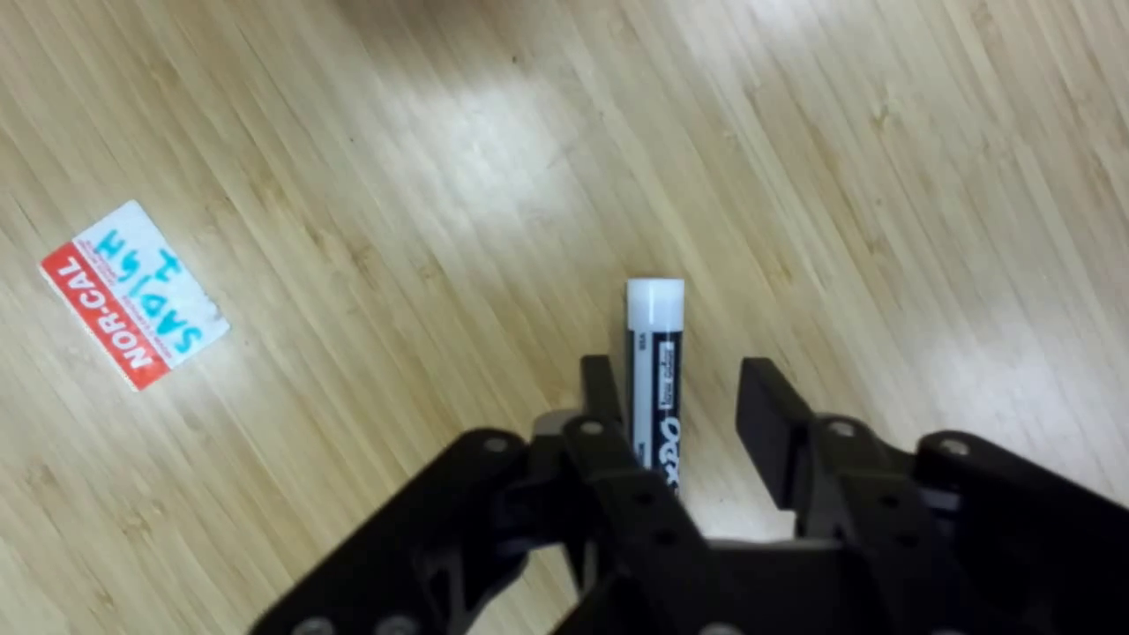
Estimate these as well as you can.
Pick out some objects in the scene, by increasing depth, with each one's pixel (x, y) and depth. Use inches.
1. black dry erase marker: [654, 306]; 7.9 in
2. red and white sticker: [120, 276]; 8.3 in

